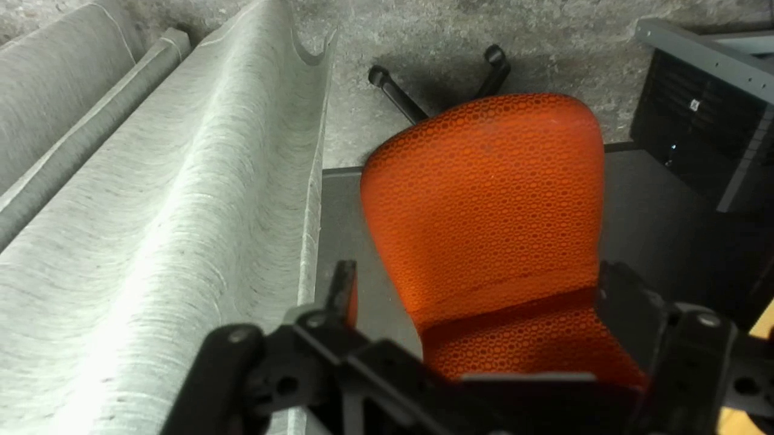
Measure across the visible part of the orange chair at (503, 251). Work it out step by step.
Actual size ≈ 49.0 cm
Endpoints: (386, 271), (599, 235)
Size in pixels = √((599 − 386)² + (271 − 235)²) = 216 px
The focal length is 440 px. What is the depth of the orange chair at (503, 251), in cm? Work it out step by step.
Depth = focal length × actual size ÷ size in pixels = 440 × 49.0 ÷ 216 = 99.8 cm
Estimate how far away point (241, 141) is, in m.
0.531
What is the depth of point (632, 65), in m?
1.360
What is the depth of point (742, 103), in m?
1.023
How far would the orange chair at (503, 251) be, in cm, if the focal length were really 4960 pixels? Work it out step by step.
Depth = focal length × actual size ÷ size in pixels = 4960 × 49.0 ÷ 216 = 1125.2 cm
